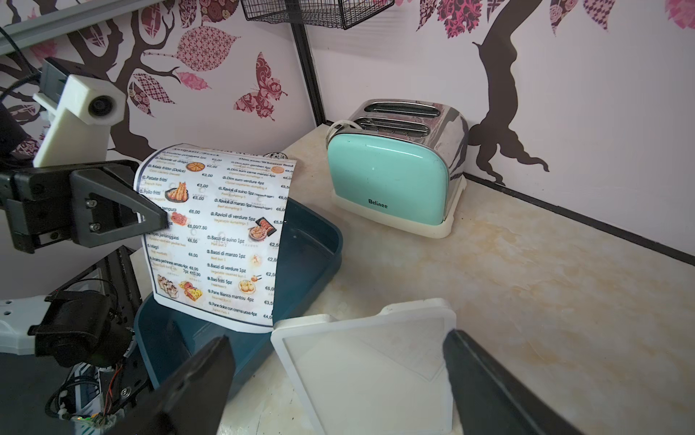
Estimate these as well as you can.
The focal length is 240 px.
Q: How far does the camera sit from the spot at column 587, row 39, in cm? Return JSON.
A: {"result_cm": 37}
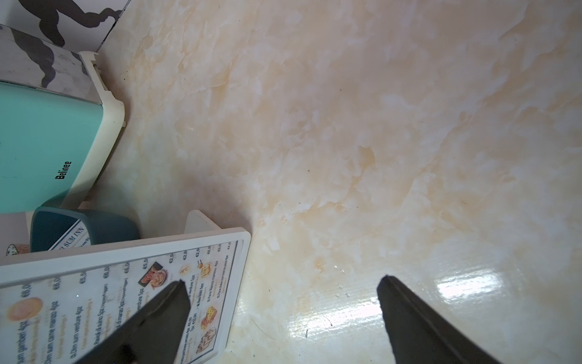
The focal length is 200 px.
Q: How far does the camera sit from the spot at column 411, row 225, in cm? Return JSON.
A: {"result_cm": 18}
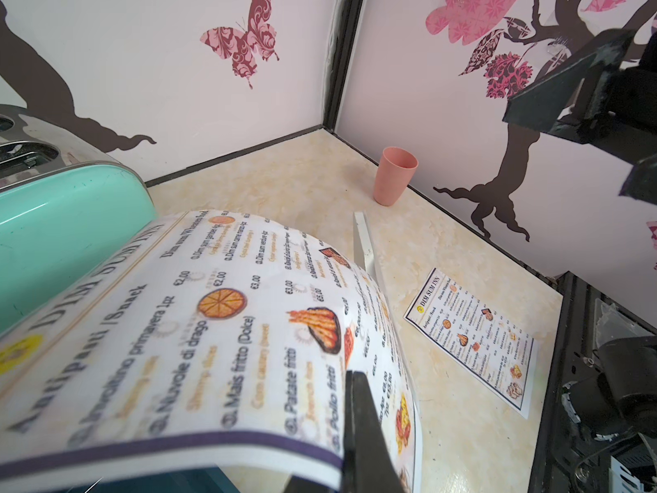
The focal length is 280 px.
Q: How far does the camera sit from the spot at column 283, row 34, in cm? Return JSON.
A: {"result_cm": 60}
